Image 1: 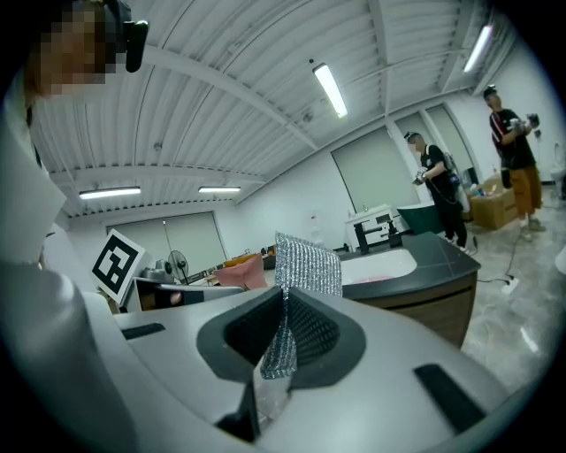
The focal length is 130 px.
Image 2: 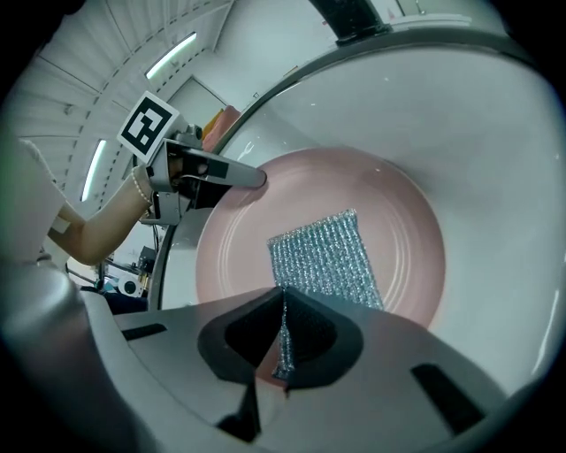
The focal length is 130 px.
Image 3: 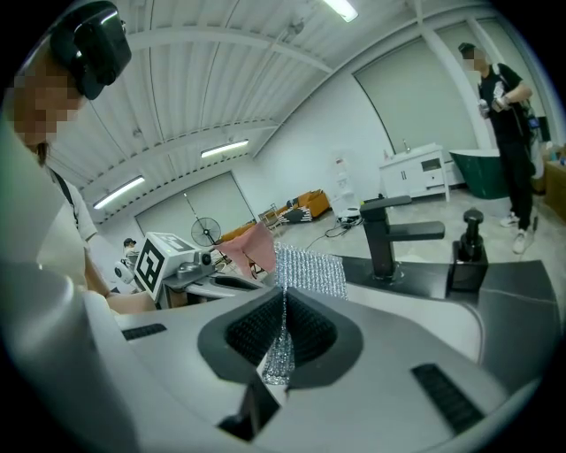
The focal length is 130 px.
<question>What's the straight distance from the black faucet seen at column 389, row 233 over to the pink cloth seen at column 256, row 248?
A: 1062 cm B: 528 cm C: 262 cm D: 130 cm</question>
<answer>D</answer>
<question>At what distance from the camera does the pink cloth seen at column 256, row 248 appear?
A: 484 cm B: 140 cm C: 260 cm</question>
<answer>B</answer>
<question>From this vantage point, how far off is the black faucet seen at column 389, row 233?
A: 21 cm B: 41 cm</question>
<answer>A</answer>
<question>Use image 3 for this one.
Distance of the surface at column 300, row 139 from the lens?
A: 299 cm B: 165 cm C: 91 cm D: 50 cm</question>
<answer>A</answer>
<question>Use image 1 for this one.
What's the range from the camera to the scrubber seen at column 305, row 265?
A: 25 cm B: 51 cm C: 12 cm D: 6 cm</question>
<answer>C</answer>
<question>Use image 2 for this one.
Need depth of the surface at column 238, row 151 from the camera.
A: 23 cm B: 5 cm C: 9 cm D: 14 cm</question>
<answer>A</answer>
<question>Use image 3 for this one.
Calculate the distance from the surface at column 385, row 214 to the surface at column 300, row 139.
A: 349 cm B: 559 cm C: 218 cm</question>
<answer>A</answer>
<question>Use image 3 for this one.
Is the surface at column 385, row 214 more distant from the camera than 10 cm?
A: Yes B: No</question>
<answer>A</answer>
